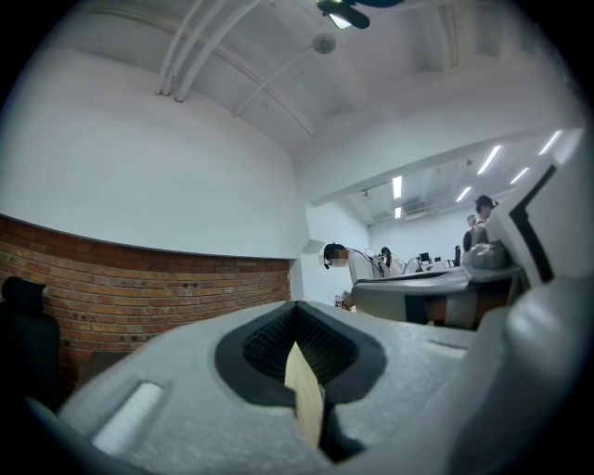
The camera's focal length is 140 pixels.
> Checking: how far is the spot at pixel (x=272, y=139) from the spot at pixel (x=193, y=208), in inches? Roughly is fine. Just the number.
62
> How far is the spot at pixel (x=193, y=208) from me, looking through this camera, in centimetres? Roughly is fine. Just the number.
86
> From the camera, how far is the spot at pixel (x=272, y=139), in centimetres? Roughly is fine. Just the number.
180
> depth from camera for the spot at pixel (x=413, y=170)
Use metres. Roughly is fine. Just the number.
1.22
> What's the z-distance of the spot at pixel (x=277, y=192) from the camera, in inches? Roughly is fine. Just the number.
65
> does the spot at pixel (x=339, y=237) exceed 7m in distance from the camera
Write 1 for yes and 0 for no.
0
